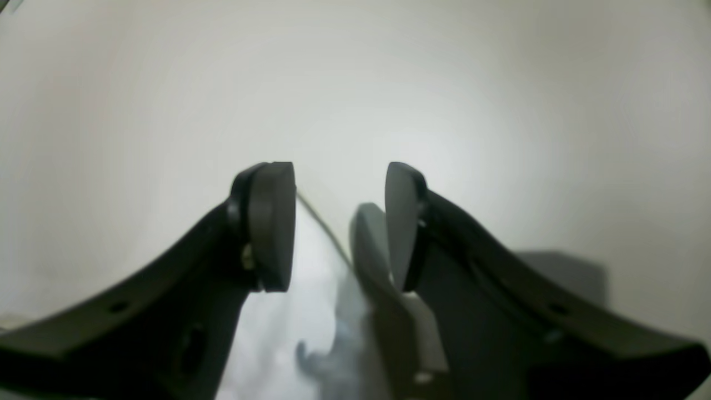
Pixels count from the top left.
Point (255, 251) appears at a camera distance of 3.4 in.
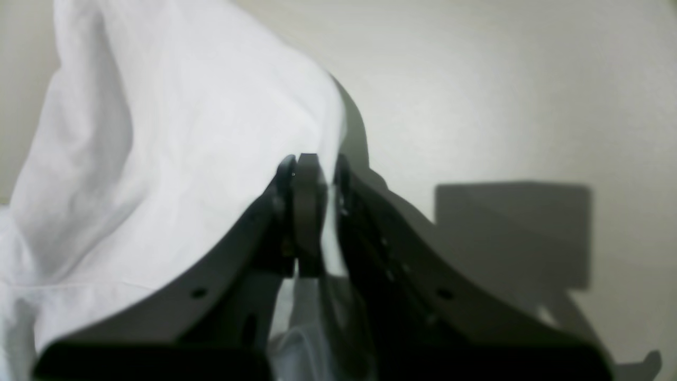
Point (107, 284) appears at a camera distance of 5.9 in.
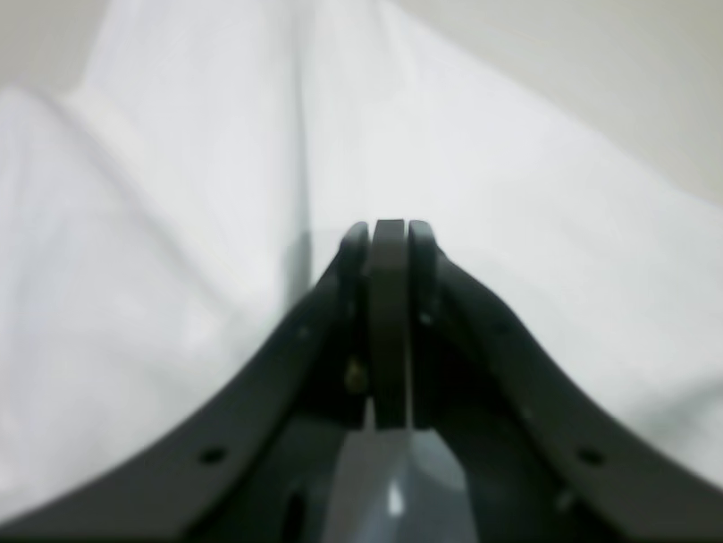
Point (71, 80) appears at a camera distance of 6.4 in.
